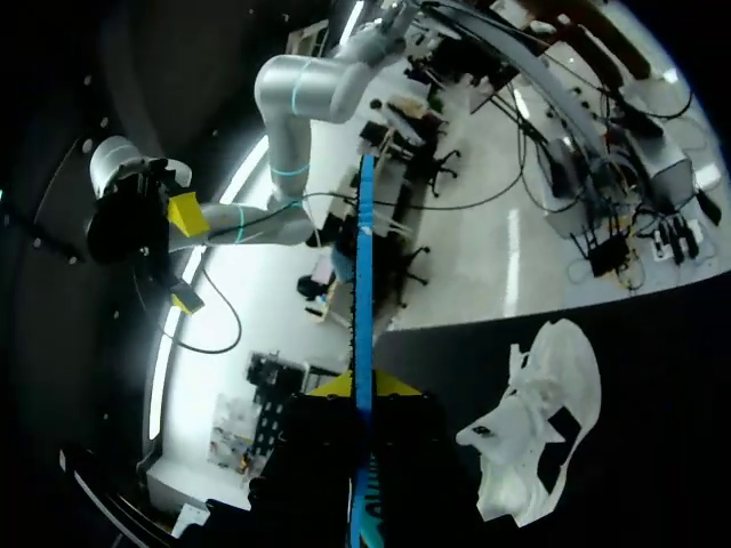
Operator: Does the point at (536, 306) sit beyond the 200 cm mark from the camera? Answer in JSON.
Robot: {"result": false}
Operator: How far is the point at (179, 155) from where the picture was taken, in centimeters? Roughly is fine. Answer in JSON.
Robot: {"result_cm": 209}
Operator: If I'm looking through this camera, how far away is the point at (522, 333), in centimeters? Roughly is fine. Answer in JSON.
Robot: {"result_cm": 32}
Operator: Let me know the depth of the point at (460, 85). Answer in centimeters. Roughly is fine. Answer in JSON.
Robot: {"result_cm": 335}
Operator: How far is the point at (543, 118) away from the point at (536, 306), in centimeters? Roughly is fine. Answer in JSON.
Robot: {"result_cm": 155}
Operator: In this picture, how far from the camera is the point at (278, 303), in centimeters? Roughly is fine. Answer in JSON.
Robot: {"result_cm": 298}
